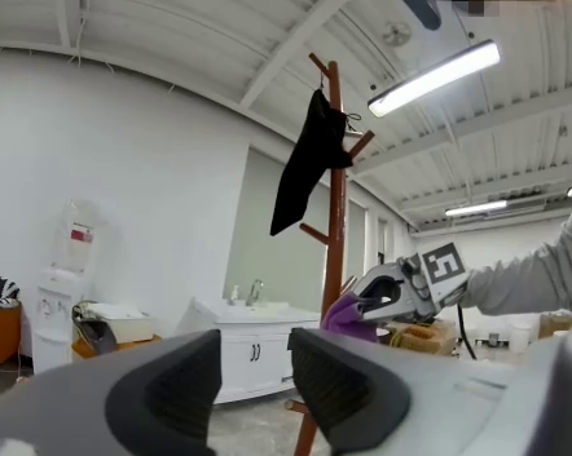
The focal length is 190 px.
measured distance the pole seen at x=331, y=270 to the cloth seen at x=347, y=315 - 9 centimeters
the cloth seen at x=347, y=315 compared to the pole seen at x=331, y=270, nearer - the cloth
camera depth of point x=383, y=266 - 33 centimeters
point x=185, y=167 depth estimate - 153 centimeters
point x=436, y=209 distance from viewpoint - 368 centimeters
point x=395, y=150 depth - 233 centimeters
